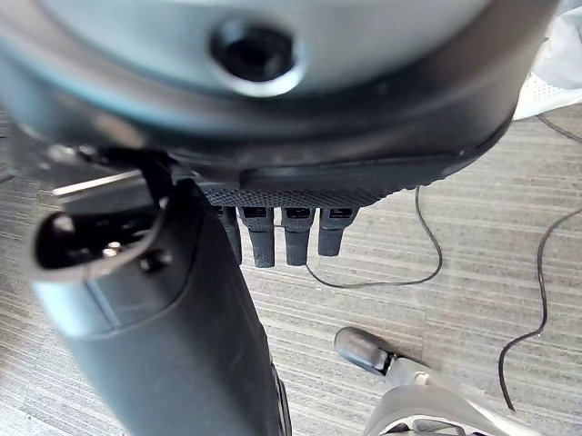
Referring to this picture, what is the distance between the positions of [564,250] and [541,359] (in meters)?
0.226

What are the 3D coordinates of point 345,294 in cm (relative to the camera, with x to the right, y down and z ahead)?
(13.2, 16.0, 65.1)

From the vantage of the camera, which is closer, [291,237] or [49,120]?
[49,120]

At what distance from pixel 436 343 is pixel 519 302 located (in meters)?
0.186

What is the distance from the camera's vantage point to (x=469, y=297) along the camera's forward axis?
585 millimetres

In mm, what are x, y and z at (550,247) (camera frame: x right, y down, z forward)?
(546, 41, 567)

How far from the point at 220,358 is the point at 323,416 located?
0.697m

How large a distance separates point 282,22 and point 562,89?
0.859m

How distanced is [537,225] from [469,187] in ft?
0.504

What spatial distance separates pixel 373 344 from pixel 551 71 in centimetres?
70.3

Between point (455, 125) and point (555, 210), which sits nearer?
point (455, 125)

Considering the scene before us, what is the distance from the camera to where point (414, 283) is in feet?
2.025

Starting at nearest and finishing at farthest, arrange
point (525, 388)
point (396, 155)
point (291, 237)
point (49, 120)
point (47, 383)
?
point (49, 120) → point (396, 155) → point (291, 237) → point (525, 388) → point (47, 383)

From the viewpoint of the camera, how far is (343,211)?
12.7cm

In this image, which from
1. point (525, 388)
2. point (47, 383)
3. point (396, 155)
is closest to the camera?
point (396, 155)

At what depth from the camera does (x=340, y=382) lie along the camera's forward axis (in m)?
0.622

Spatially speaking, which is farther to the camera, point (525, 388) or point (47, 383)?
point (47, 383)

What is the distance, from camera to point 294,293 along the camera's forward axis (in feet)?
2.256

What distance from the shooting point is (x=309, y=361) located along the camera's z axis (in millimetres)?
650

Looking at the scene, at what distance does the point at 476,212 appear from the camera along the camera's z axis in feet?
2.015

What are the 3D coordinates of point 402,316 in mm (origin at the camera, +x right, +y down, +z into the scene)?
(252, 199, 612)

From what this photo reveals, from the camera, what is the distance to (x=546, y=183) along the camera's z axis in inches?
23.33

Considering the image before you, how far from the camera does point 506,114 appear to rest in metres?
0.065
